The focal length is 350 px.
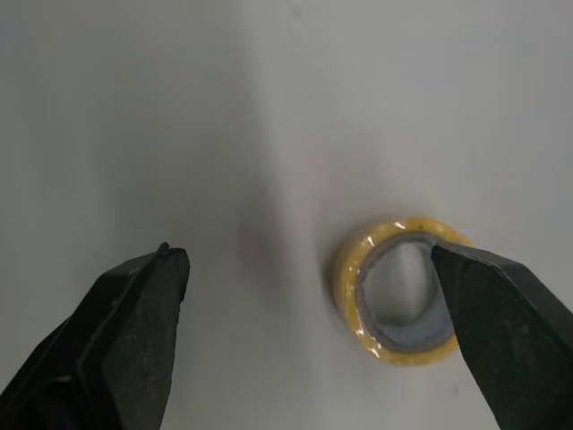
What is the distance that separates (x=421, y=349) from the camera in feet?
0.35

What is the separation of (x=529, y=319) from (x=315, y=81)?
9.2cm

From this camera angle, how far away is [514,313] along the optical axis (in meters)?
0.06

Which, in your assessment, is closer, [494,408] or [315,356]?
[494,408]

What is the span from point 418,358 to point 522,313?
0.05m

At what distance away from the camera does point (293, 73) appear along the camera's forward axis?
11.8 cm

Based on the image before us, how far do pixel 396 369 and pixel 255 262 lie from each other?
0.207ft

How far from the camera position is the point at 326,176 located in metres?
0.12

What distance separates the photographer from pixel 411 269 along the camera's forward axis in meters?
0.12

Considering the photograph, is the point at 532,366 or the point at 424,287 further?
the point at 424,287

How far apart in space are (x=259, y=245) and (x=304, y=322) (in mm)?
31

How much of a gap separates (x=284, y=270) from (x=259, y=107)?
5.6cm

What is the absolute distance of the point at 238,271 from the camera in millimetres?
119

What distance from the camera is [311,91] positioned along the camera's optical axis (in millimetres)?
119

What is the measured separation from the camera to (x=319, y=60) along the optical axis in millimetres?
118

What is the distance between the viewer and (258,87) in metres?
0.12

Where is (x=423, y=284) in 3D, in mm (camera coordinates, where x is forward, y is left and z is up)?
(120, -47, -24)

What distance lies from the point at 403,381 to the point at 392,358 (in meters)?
0.02

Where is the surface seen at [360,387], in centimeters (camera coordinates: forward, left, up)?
(12.2, -2.6, -6.0)

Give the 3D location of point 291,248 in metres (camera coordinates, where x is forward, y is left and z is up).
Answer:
(0.120, -0.002, -0.011)
